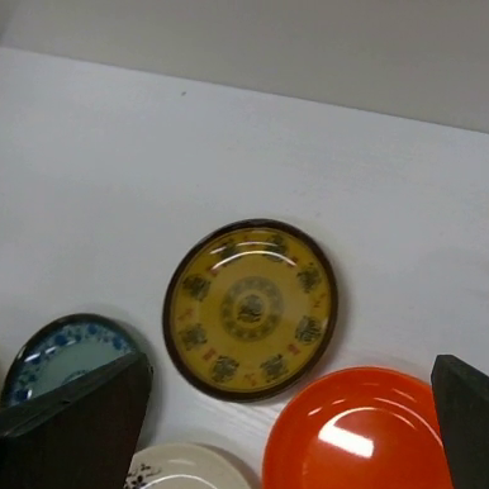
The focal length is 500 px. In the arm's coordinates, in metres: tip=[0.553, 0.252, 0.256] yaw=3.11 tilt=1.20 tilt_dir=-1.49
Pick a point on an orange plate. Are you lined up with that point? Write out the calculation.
Orange plate: pixel (357, 487)
Where the gripper would land if lowered straight down: (388, 422)
Error right in the picture: about -0.024 m
Error up in the picture: about -0.045 m
Picture right, in the arm's axes = (cos(yaw), sin(yaw)) = (cos(3.11), sin(3.11)) = (-1.000, 0.032)
Picture up, in the arm's axes = (-sin(yaw), cos(yaw)) = (-0.032, -1.000)
Move = error right * picture right + error up * picture up = -0.024 * (-1.000, 0.032) + (-0.045) * (-0.032, -1.000) = (0.025, 0.044) m
Goal = tip + move = (0.553, 0.252) + (0.025, 0.044) = (0.578, 0.296) m
Distance to move = sqrt(0.025^2 + 0.044^2) = 0.051 m
Lined up (within 0.02 m)? 0.051 >= 0.02, so no
